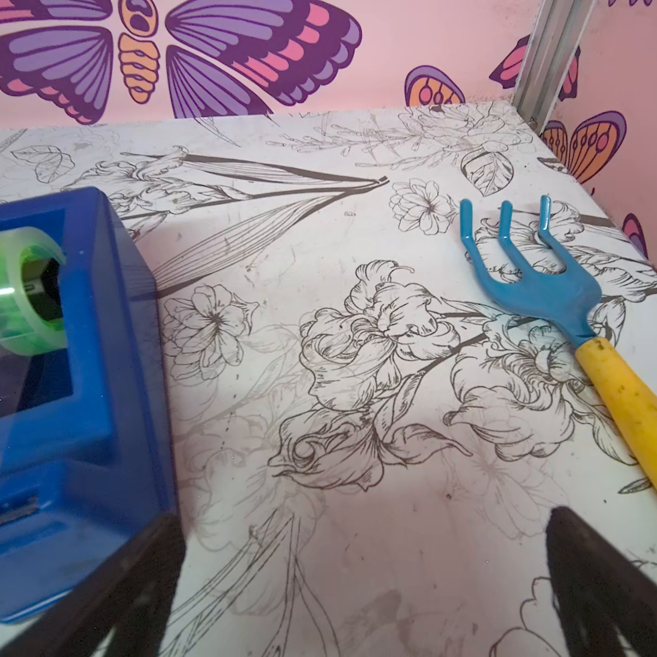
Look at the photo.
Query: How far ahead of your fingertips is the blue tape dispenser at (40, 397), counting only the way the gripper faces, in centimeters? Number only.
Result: 4.3
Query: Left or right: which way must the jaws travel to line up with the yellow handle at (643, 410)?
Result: right
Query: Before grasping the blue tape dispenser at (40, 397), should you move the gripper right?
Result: Nope
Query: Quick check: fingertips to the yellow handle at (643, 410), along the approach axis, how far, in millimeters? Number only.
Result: 73
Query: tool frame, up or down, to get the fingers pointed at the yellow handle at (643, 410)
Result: down
